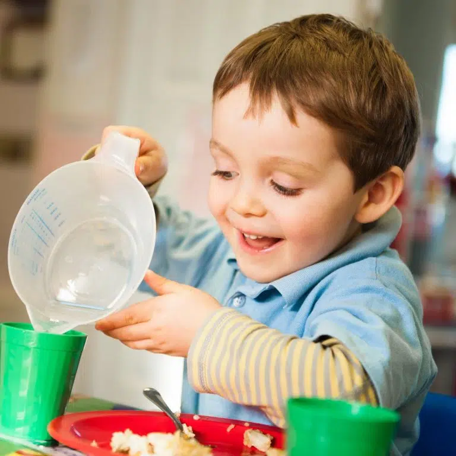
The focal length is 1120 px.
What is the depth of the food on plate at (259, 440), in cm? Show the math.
Edges: (243, 435), (271, 445)
Actual size ≈ 2.3 cm
Size in the image = √((271 - 243)² + (445 - 435)²) = 30 px
Depth = focal length · actual size / size in the image = 1120 · 2.3 / 30 = 85.9 cm
